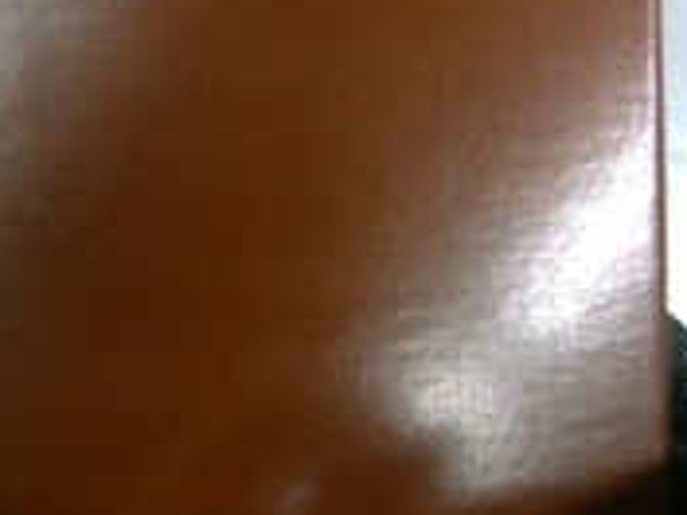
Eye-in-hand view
Input: Find the distance between point (165, 271) and the camera. (Unit: cm)
Output: 6.8
Input: Guess how far point (275, 282) is from the lens. (Unit: cm)
Output: 7.0
Input: What distance is point (544, 68) from the camera at? (Unit: cm)
Output: 7.3
Input: does the camera sit more than 5 cm from point (478, 146)
Output: Yes
Input: What's the depth of point (419, 103) in this frame? (Unit: cm)
Output: 7.1
